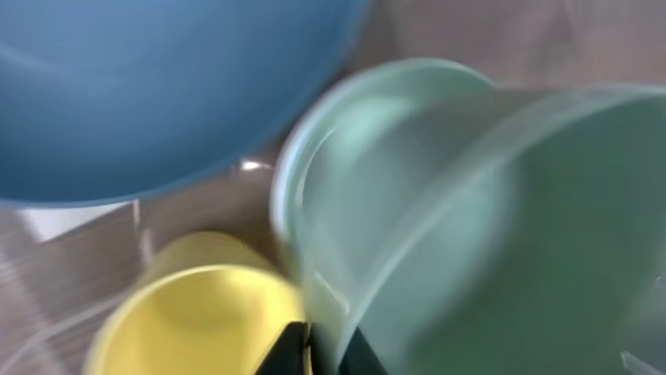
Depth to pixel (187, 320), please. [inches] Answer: 8 inches
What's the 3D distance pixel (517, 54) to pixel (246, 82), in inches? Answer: 7 inches
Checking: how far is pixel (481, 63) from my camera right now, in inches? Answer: 10 inches
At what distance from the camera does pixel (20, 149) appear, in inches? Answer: 6 inches
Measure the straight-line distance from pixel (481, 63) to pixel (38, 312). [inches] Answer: 11 inches
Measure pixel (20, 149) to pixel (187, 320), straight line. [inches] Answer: 4 inches
